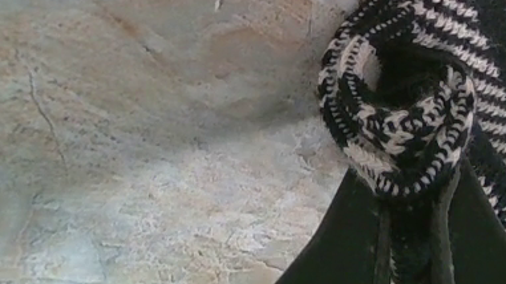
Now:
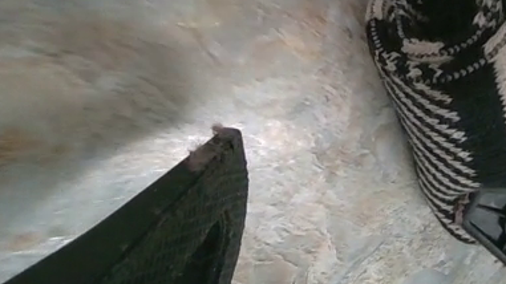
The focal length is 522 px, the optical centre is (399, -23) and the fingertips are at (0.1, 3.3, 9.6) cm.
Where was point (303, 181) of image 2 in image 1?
[288, 185]
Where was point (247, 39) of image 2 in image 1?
[201, 29]
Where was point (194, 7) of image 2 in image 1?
out of view
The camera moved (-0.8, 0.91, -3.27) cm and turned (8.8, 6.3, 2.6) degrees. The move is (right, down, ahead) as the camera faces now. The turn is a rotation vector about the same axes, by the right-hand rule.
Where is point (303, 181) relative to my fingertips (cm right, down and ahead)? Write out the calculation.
Match in image 1: (288, 185)
Lens distortion: small
Corrected for the turn = (288, 185) rotated by (-8.8, -6.3, -2.6) degrees = (227, 300)
Parallax in y = 300 - 181 = 119 px
Pixels from centre = 300 - (-23) = 323 px
Depth = (focal length × move down - pixels from centre × move ahead) / parallax = (522 × 0.91 - 323 × (-3.27)) / 119 = (475.02 - (-1056.21)) / 119 = 1531.23 / 119 = 12.9 cm
Right of the camera = (x - centre x) × depth / focal length = (303 - 399) × 12.9 / 522 = -2.4 cm
Down from the camera = (y - centre y) × depth / focal length = (181 - (-23)) × 12.9 / 522 = 5.0 cm
Offset = (right, down, depth) - fingertips = (-2.4, 5.0, 12.9) - (0.1, 3.3, 9.6) = (-2.5, 1.7, 3.3) cm
Between the fingers? no
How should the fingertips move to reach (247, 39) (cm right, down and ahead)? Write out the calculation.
Match in image 1: (201, 29)
Lens distortion: small
Corrected for the turn = (201, 29) rotated by (-8.8, -6.3, -2.6) degrees = (130, 128)
Parallax in x = 130 - 247 = -117 px
Pixels from centre = 130 - 399 = -269 px
Depth = (focal length × move right - pixels from centre × move ahead) / parallax = (522 × (-0.8) - (-269) × (-3.27)) / (-117) = (-417.6 - 879.63) / (-117) = -1297.23 / (-117) = 11.1 cm
Right of the camera = (x - centre x) × depth / focal length = (247 - 399) × 11.1 / 522 = -3.2 cm
Down from the camera = (y - centre y) × depth / focal length = (39 - (-23)) × 11.1 / 522 = 1.3 cm
Offset = (right, down, depth) - fingertips = (-3.2, 1.3, 11.1) - (0.1, 3.3, 9.6) = (-3.3, -2.0, 1.5) cm
Between the fingers? no
